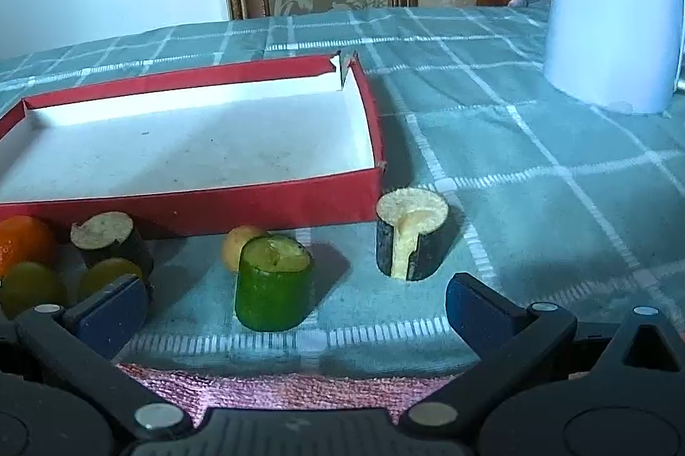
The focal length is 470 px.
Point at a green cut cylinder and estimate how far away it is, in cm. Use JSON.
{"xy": [275, 282], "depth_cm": 19.1}
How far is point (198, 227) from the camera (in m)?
0.254
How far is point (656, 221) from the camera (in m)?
0.226
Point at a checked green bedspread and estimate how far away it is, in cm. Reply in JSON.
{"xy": [551, 189], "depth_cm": 26.8}
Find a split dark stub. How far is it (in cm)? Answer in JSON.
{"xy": [411, 239], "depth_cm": 20.6}
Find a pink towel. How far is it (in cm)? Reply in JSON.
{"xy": [302, 388], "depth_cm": 15.8}
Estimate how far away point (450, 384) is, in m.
0.063
